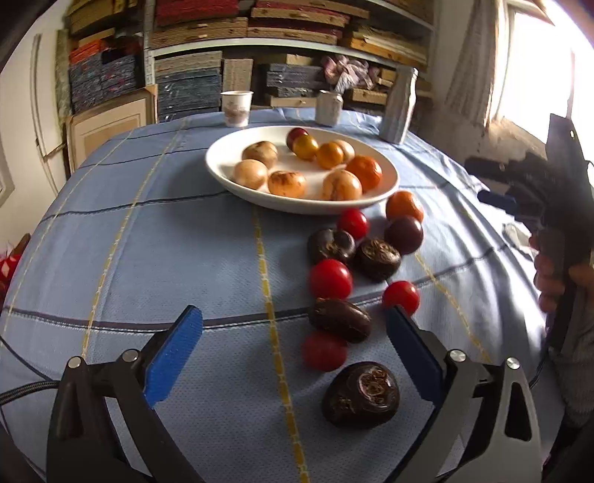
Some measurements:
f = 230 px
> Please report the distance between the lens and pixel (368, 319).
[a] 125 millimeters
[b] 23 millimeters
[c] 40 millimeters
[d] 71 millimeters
a
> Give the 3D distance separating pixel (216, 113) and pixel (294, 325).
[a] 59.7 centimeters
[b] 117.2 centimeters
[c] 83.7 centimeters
a
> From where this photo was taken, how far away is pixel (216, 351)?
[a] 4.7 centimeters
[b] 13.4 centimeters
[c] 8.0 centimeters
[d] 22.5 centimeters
b
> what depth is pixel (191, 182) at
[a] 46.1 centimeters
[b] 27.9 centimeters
b
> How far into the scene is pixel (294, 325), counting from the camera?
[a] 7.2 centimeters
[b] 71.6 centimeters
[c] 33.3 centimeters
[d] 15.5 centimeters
d
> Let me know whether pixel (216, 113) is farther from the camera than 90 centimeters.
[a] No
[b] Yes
a
